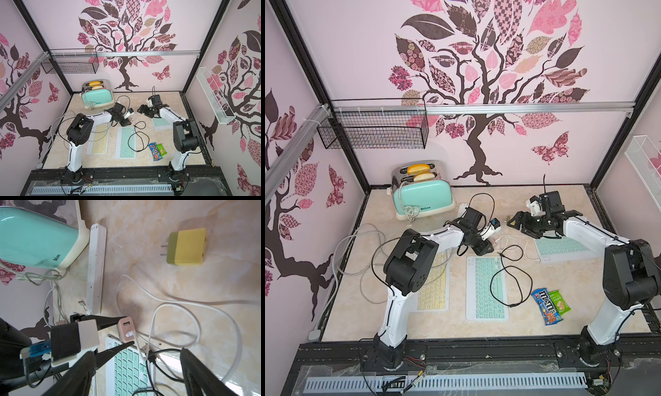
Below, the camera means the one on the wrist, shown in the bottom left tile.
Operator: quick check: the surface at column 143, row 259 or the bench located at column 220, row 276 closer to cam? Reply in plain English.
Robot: The bench located at column 220, row 276 is closer to the camera.
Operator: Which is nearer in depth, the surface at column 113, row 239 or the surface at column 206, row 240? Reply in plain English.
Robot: Pretty sure it's the surface at column 206, row 240.
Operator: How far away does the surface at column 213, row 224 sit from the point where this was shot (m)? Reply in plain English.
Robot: It's about 0.140 metres away.
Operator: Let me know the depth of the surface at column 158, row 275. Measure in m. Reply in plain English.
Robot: The depth is 0.199 metres.
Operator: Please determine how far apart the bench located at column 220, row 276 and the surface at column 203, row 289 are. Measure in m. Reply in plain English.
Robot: They're about 0.025 metres apart.
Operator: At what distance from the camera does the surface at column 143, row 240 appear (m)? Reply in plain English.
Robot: Its depth is about 0.217 metres.
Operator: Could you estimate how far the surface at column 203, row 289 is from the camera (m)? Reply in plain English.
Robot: Estimated at 0.153 metres.
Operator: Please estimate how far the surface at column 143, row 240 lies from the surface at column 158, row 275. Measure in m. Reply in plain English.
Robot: About 0.075 metres, straight-line.
